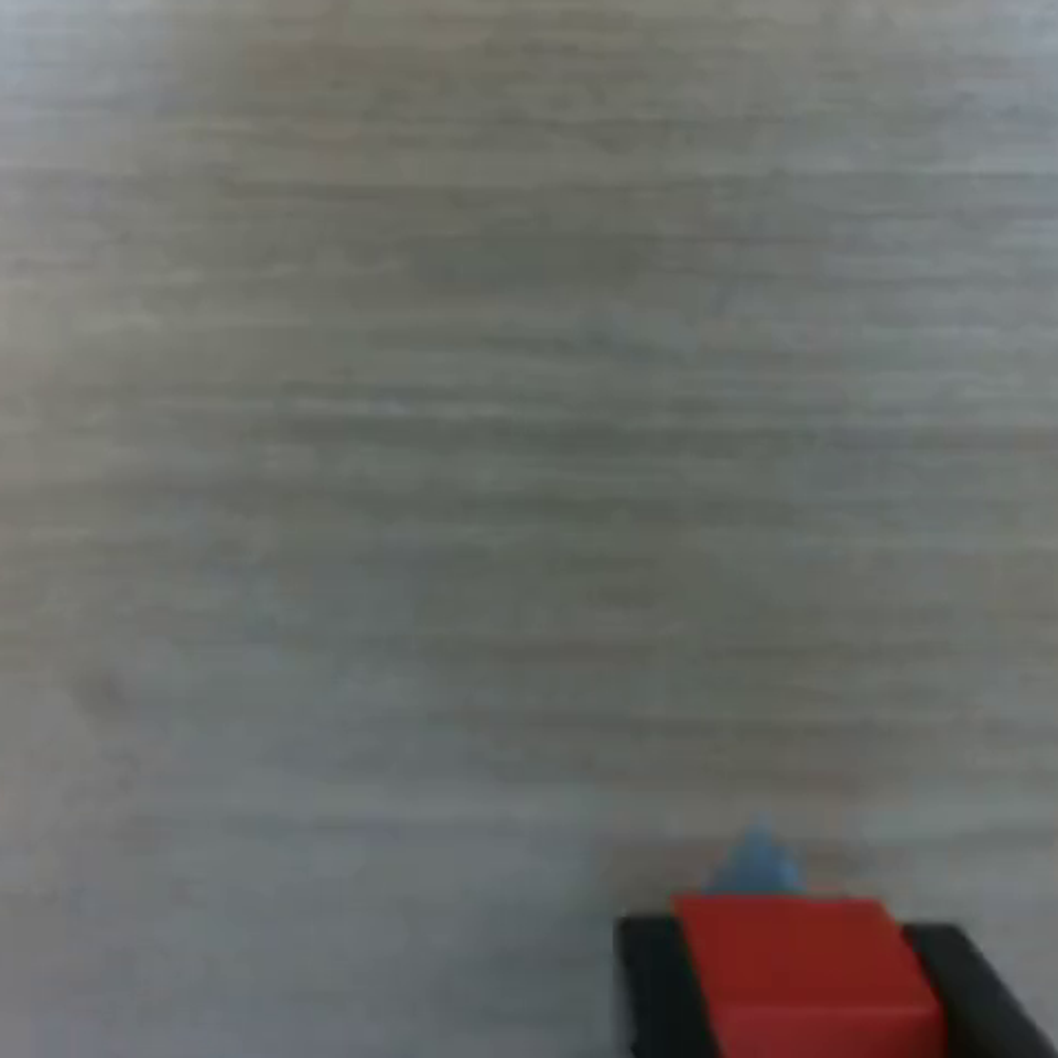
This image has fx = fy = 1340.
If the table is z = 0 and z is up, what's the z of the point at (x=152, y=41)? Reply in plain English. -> Measured up from the table, the point at (x=152, y=41) is at 0.000 meters.
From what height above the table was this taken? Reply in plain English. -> The lens's height over the table is 0.163 meters.
